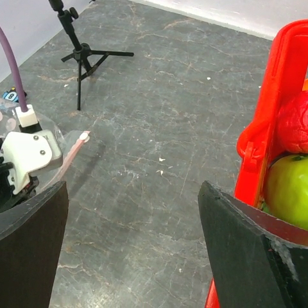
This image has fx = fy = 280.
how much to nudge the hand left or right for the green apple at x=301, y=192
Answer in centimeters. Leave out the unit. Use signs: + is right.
15.0
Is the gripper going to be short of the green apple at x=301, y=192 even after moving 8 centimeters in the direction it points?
Nope
